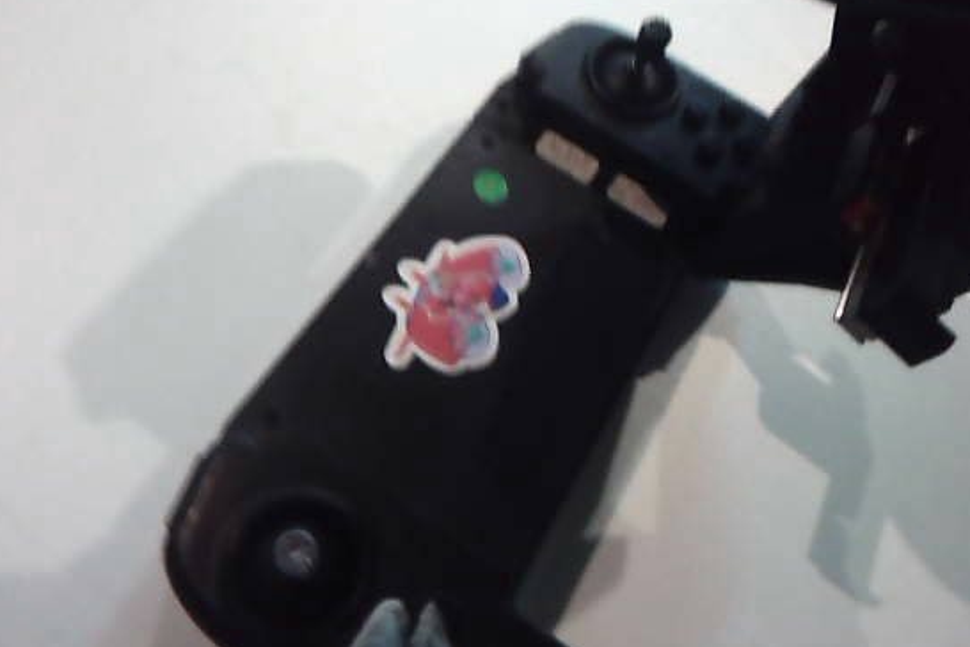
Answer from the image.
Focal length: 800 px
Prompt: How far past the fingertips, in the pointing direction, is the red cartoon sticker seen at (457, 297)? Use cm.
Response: 12.5cm

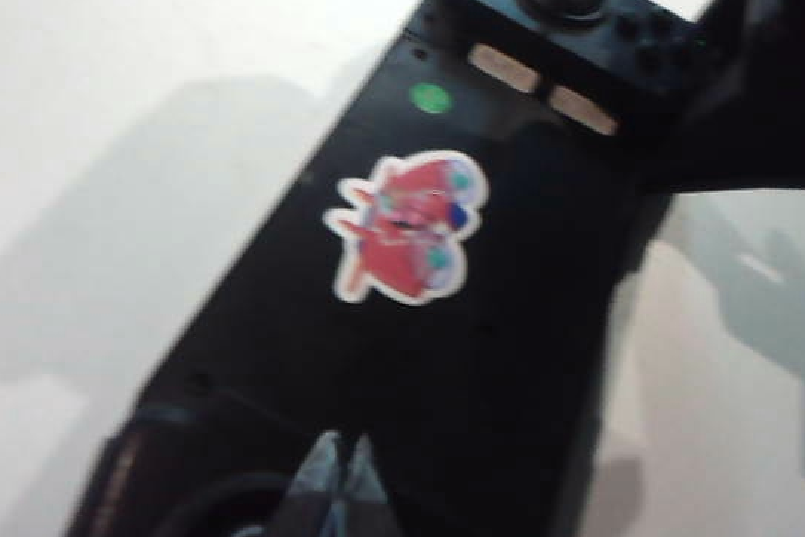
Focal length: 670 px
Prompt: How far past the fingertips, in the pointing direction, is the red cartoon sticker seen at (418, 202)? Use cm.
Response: 7.3cm

